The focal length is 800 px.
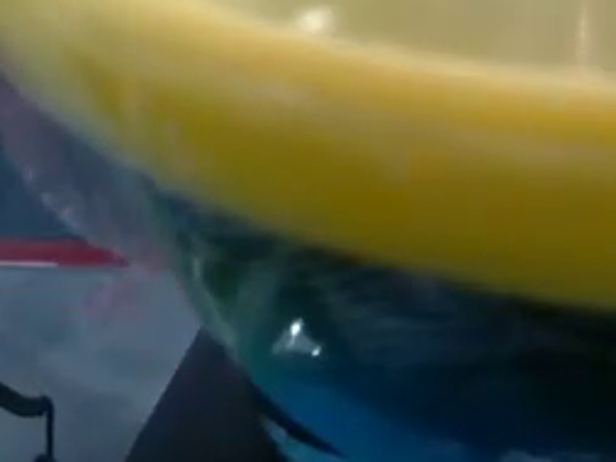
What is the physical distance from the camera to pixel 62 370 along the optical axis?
1.055 meters

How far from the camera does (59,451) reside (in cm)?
102.9

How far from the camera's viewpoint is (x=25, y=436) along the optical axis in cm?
102.5

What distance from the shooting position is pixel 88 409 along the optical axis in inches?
40.94

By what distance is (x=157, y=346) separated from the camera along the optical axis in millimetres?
1051

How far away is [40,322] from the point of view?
1.074 metres

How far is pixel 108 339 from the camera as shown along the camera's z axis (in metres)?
1.062
